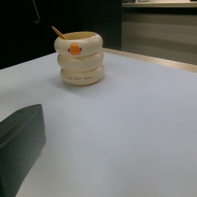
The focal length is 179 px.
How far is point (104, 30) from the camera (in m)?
1.314
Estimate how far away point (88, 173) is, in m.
0.201
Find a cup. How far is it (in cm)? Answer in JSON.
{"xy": [79, 60], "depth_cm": 35.5}
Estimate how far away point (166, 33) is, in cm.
149.4
